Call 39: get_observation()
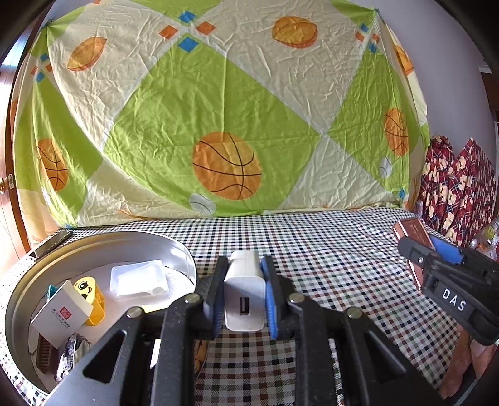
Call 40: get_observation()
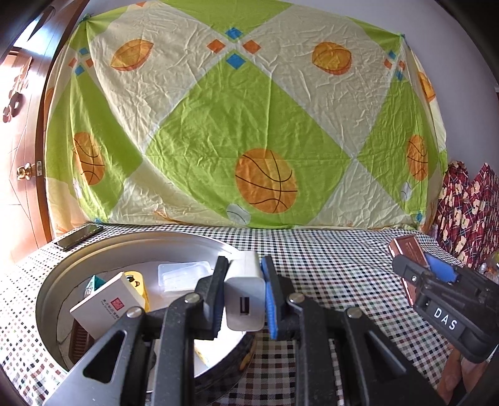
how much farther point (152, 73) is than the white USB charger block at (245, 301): 26.0 cm
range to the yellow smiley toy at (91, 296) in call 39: 15.4 cm
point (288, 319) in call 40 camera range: 6.8 cm
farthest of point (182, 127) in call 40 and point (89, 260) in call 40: Point (182, 127) in call 40
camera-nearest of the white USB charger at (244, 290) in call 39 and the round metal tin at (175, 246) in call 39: The white USB charger
